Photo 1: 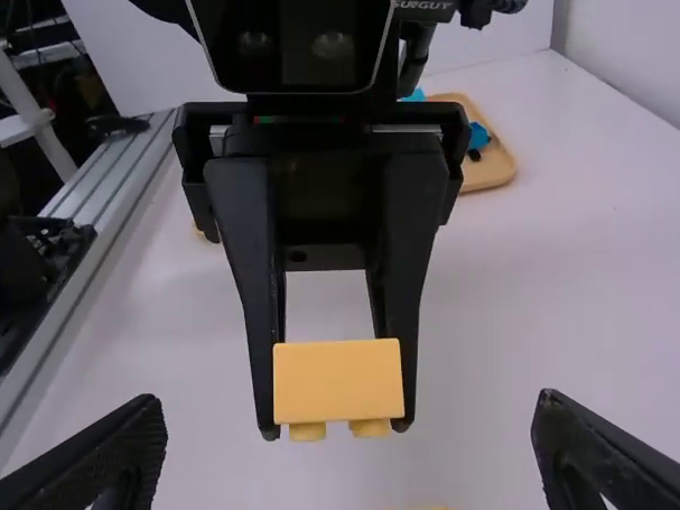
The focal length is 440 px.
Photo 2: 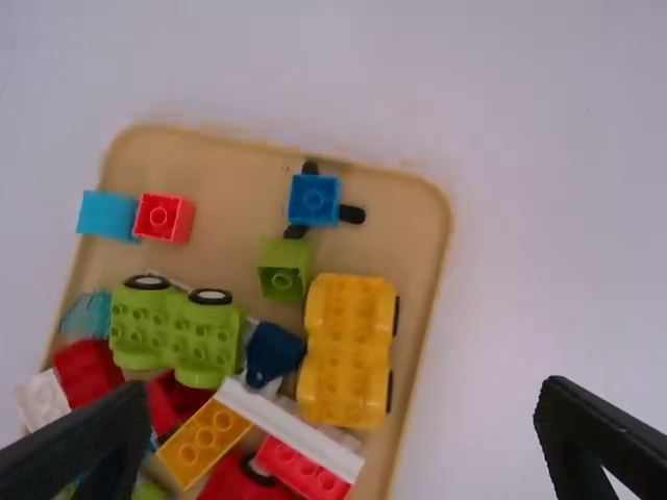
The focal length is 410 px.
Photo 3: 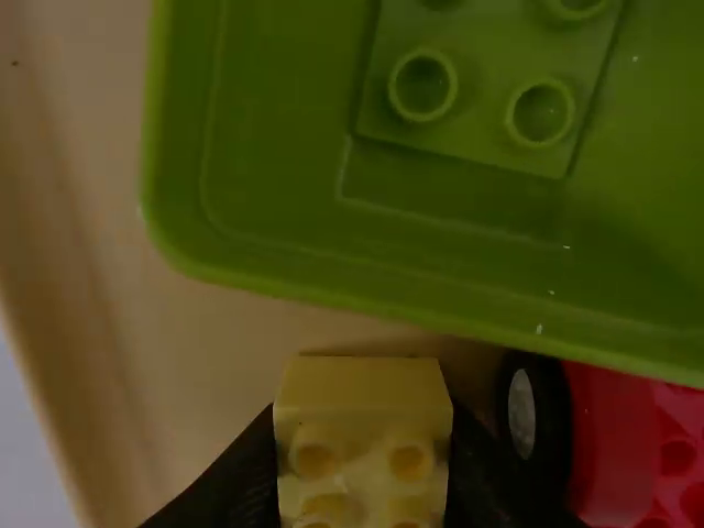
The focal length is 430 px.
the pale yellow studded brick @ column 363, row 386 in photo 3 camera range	8cm.
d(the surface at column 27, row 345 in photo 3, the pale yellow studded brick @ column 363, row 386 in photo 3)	7cm.
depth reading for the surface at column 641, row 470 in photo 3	6cm.
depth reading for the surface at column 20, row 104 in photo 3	8cm.
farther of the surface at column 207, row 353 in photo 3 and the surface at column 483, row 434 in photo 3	The surface at column 207, row 353 in photo 3.
